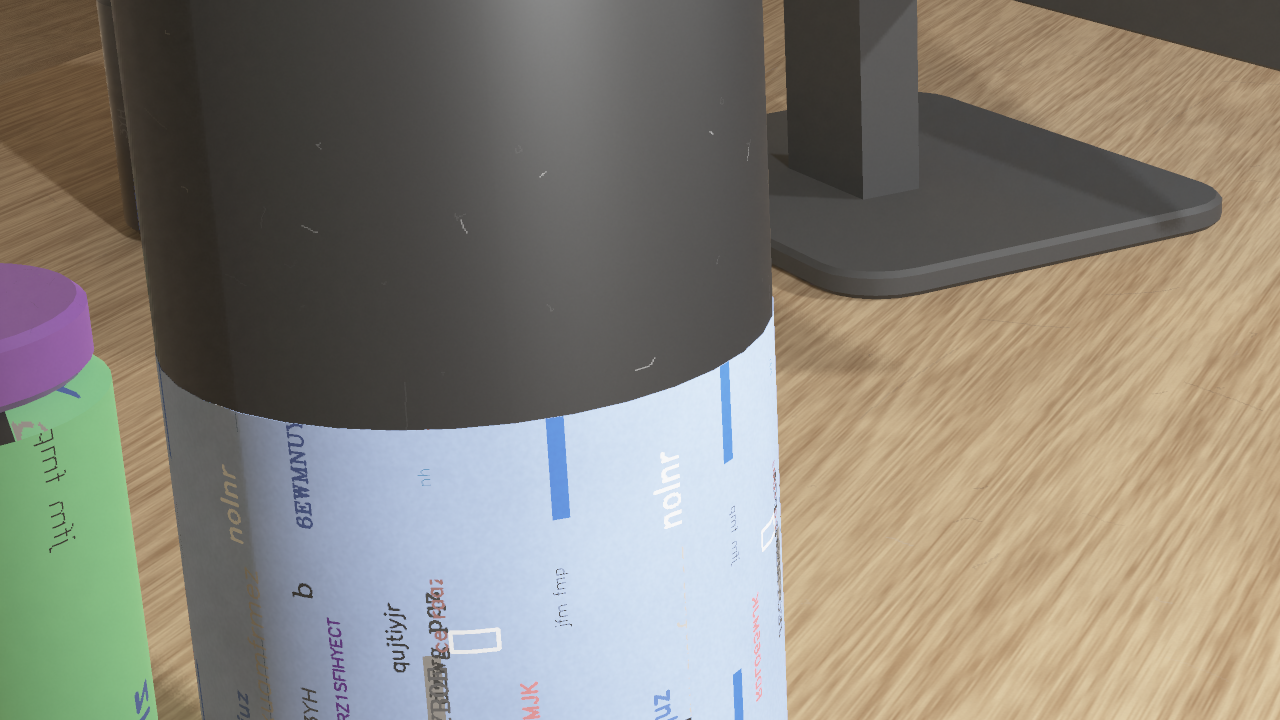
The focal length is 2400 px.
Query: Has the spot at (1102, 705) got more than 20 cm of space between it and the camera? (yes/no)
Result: yes
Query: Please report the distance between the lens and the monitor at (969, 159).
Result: 94.4 cm
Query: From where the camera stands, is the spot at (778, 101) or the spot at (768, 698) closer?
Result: the spot at (768, 698)
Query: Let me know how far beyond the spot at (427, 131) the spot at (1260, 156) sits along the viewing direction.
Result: 67.4 cm
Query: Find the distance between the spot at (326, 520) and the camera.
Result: 31.0 cm
